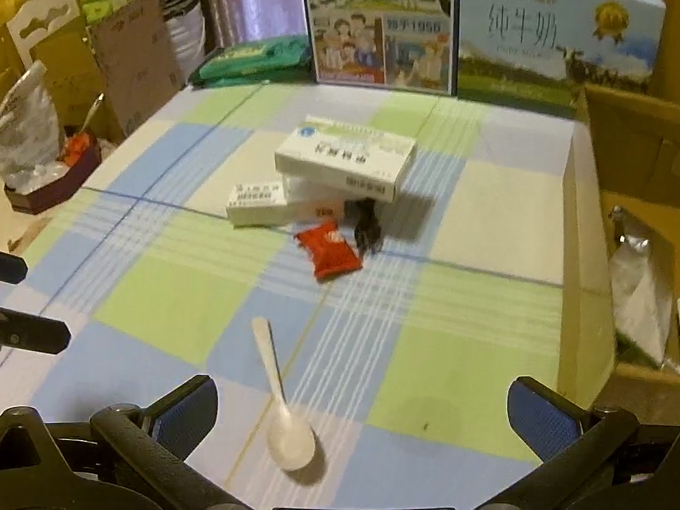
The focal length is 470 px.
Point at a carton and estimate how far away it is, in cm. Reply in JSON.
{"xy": [542, 30], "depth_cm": 51.8}
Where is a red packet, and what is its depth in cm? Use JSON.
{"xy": [331, 252], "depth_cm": 43.3}
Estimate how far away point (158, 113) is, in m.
0.683
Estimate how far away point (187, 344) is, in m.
0.388
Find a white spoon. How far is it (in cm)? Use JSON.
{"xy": [289, 432], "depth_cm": 32.3}
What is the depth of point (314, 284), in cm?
42.9
